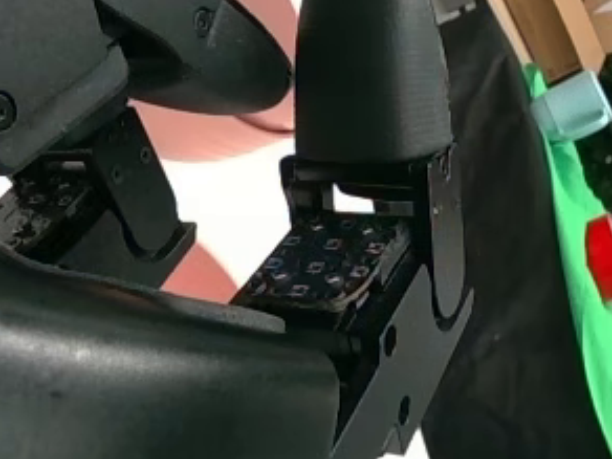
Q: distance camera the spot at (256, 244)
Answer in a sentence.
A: Along the camera's viewing axis, the spot at (256, 244) is 46.4 cm out.
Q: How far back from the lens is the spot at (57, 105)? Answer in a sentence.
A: Measured from the camera, the spot at (57, 105) is 8.9 cm away.
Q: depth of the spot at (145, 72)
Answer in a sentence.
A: The scene depth at the spot at (145, 72) is 11.1 cm.
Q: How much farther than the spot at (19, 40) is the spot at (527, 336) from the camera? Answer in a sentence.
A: The depth of the spot at (527, 336) exceeds that of the spot at (19, 40) by 84.1 cm.
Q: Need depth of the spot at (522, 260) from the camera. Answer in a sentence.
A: Measured from the camera, the spot at (522, 260) is 96.3 cm away.
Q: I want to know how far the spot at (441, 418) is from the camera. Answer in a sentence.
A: The spot at (441, 418) sits 94.3 cm from the camera.
